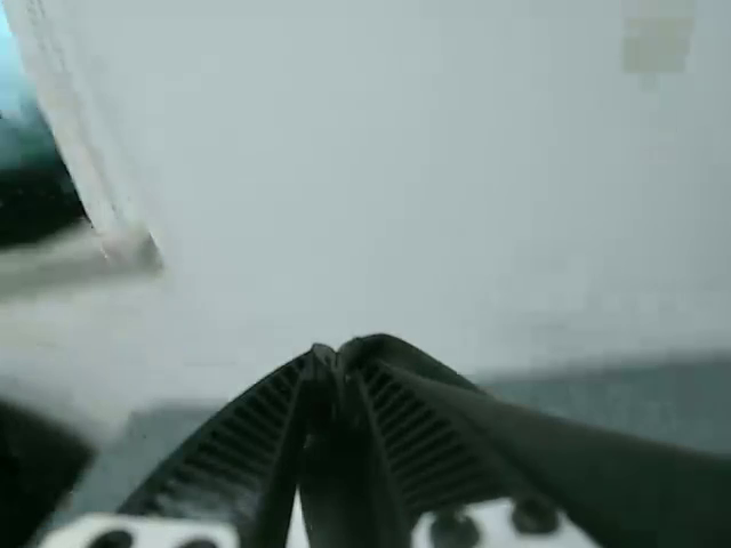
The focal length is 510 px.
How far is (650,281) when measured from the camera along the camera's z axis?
565 mm

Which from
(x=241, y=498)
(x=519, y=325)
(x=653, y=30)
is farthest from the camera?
(x=519, y=325)

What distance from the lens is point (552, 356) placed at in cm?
61.7

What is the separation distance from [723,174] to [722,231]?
62 mm

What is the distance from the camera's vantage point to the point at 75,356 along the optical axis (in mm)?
696

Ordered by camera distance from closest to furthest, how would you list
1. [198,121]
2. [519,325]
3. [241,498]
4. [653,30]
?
[241,498]
[653,30]
[198,121]
[519,325]

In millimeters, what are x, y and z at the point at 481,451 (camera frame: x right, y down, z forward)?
(21, 31, 91)

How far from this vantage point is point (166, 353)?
2.227 feet

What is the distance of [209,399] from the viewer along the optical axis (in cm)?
69.3

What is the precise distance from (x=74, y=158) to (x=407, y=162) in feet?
1.151

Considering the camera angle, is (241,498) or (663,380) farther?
(663,380)

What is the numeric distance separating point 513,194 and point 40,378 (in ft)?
2.205

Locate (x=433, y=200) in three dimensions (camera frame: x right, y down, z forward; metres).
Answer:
(0.074, -0.080, 0.550)

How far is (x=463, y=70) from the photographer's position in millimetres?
488

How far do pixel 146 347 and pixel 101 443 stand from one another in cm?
20.9

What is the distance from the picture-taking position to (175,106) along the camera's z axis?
527 millimetres

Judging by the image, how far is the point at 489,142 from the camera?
1.694 feet

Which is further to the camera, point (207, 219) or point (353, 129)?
point (207, 219)

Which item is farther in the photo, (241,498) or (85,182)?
(85,182)

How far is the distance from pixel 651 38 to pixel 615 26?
0.035 metres

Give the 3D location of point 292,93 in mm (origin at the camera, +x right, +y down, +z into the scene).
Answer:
(-70, -181, 512)

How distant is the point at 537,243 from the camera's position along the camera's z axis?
1.836 ft

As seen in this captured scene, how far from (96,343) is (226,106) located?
1.219 feet
